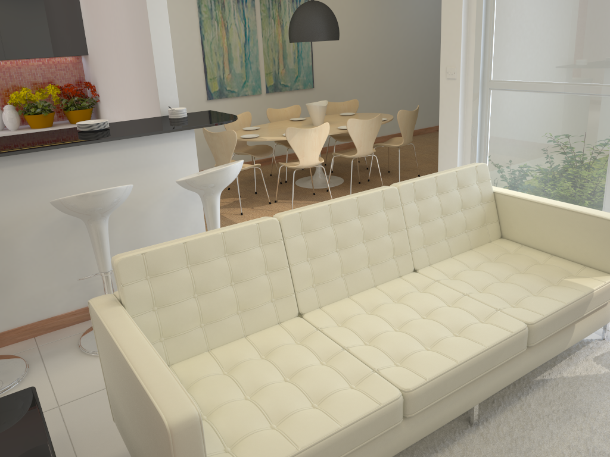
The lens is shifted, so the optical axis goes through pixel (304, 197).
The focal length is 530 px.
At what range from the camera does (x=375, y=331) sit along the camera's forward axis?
95.2 inches

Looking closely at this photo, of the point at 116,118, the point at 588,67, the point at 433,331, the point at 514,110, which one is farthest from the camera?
the point at 116,118

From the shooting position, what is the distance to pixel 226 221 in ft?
17.7

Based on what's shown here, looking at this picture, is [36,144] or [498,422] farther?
[36,144]

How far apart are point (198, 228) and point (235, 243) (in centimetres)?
153

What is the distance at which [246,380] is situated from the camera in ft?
6.94

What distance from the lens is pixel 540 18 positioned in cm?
447

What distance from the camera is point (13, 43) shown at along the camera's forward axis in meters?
5.34

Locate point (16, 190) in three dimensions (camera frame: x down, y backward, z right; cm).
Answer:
(-4, -315, -173)

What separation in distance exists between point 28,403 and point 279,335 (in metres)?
1.05

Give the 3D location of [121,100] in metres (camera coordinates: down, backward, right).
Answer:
(-0.93, -5.05, -1.76)

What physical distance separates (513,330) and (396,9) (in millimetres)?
7129

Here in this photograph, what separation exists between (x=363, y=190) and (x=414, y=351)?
13.3 feet

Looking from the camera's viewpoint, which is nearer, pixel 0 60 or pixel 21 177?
pixel 21 177

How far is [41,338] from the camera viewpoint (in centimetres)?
336

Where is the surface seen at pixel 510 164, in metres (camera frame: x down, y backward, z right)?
(-0.31, -5.01, 1.95)

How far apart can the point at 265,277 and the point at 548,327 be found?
1.36 meters

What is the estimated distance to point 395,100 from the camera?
29.2ft

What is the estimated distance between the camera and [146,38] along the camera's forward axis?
4.10 meters

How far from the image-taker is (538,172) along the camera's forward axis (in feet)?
15.7

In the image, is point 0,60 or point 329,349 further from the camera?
point 0,60

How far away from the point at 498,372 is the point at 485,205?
1255 mm

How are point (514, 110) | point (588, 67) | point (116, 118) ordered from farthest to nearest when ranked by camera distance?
point (116, 118)
point (514, 110)
point (588, 67)
